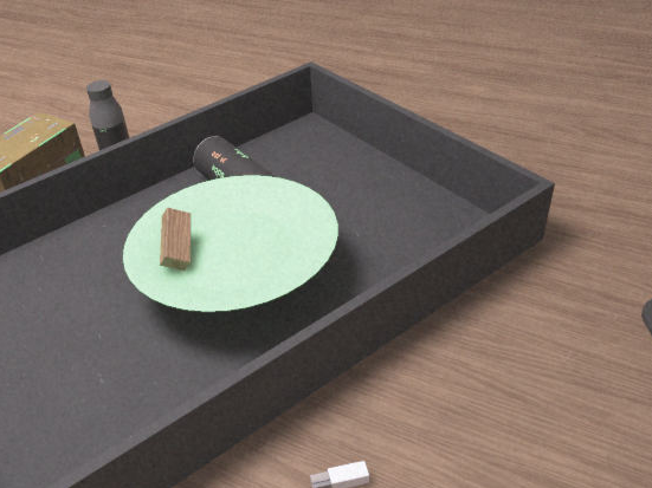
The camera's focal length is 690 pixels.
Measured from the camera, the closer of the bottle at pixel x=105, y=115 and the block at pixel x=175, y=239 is the block.
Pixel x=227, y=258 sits 70.0 cm from the camera.
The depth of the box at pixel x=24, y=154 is 80.0 cm.
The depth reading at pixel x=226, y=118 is 90.1 cm.
